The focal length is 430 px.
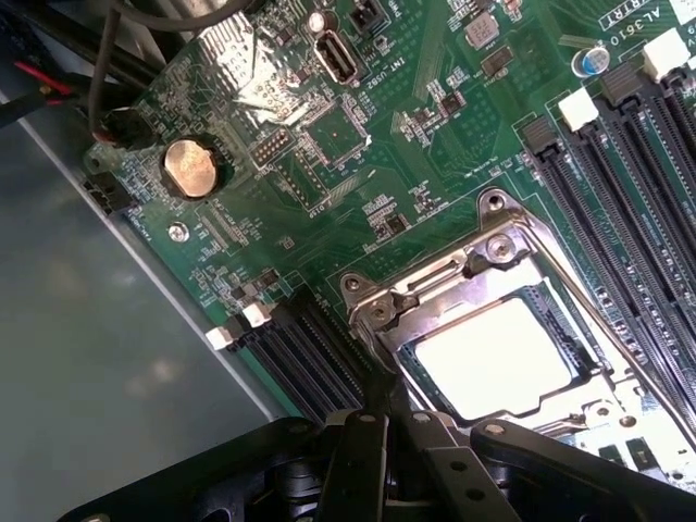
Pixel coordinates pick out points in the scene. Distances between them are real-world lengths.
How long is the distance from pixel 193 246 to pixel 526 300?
0.12 m

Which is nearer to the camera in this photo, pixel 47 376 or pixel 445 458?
pixel 445 458

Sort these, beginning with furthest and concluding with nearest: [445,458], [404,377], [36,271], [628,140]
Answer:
[404,377] > [36,271] > [628,140] > [445,458]

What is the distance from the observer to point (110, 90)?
0.14 m

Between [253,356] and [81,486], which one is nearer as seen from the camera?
[81,486]

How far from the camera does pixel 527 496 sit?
0.09 meters

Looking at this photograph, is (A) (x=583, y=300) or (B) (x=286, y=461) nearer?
(B) (x=286, y=461)

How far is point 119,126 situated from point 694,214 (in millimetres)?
175

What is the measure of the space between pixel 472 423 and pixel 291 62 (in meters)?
0.14

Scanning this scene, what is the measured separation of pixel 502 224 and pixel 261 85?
0.09 metres

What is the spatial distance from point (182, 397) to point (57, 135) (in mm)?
108

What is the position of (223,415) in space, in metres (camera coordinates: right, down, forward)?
(-0.048, 0.058, 0.164)

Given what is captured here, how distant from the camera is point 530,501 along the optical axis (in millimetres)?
92

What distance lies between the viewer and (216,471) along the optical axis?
8.5 centimetres

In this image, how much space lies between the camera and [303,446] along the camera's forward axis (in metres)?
0.10

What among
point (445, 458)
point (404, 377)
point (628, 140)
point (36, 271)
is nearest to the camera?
point (445, 458)

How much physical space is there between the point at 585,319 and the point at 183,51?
6.13 inches

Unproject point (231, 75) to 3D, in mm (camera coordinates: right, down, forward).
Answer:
(-37, -61, 136)

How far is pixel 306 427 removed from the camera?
102 mm

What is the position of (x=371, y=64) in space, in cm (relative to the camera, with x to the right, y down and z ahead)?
(0.7, -5.9, 12.5)

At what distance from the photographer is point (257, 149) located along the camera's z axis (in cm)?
14.4

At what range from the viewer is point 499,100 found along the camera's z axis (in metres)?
0.12

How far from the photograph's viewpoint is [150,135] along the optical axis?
0.487 feet
